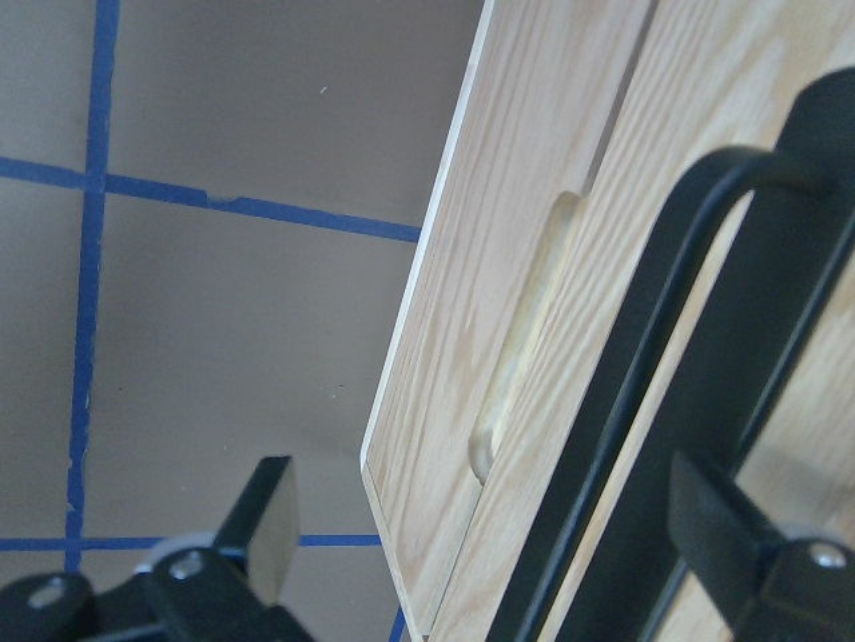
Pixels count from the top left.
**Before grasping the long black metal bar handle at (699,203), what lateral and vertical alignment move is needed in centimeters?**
right by 4.2 cm, up by 6.7 cm

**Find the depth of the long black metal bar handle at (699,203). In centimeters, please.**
12.6 cm

